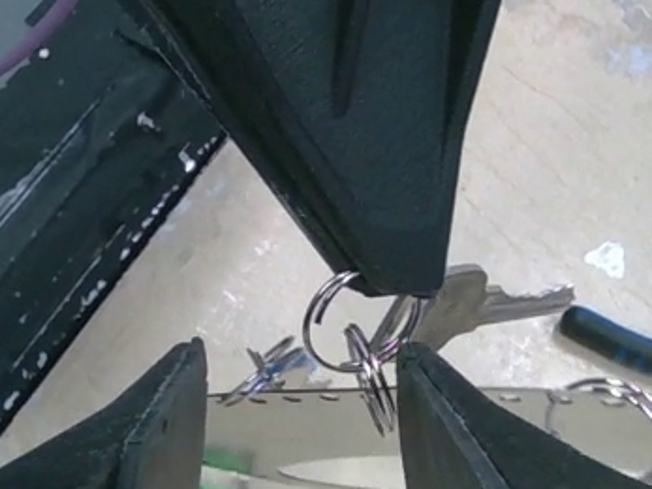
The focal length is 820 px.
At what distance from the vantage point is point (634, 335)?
0.33 metres

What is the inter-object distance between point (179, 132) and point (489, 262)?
0.16 metres

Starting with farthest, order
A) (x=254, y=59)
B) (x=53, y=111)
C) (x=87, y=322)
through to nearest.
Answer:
1. (x=53, y=111)
2. (x=87, y=322)
3. (x=254, y=59)

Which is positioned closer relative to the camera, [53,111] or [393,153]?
[393,153]

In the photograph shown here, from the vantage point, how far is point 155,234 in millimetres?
378

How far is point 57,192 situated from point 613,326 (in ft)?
0.83

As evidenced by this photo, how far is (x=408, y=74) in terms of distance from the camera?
0.436ft

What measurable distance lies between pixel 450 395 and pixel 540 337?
24.9 centimetres

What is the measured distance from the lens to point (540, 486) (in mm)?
80

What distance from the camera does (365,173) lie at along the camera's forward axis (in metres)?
0.13

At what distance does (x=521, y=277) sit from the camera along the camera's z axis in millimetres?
360

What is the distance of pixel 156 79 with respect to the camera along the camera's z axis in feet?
1.33

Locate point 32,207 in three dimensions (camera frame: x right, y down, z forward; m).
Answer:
(-0.138, -0.017, 0.380)

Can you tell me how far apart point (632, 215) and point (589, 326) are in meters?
0.07

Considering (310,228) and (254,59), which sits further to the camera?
(310,228)

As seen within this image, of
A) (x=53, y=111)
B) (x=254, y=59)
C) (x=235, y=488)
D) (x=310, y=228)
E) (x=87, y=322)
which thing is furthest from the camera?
(x=53, y=111)

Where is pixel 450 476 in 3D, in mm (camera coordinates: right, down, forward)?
(14, 26, 92)

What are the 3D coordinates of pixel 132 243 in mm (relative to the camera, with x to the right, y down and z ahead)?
(-89, -1, 374)

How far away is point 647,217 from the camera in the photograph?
368mm

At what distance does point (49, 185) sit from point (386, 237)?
0.29 m

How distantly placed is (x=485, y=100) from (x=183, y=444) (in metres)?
0.31

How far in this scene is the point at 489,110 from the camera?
0.39m

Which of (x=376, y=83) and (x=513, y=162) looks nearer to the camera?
(x=376, y=83)
